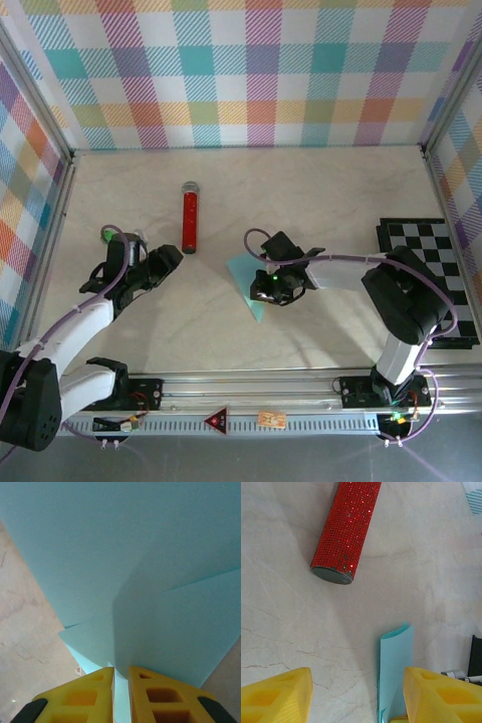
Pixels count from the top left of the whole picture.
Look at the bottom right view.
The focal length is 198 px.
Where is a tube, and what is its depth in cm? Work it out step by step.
Pixel: (346, 526)
Edge pixels: (325, 523), (366, 535)
Apparent span = √((366 − 325)² + (535 − 523)²) = 43 px
True span ≈ 3.8 cm
Depth = focal length × true span / apparent span = 198 × 3.8 / 43 = 17.5 cm
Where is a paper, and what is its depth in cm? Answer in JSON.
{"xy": [395, 658], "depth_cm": 28.3}
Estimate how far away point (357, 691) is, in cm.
22.8
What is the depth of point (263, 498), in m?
0.151
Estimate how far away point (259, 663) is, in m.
0.151
